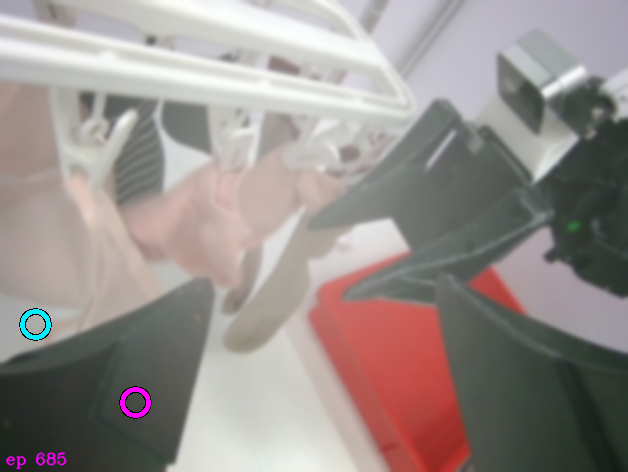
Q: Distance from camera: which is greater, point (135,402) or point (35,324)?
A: Point (35,324)
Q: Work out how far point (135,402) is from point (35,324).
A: Approximately 435 mm
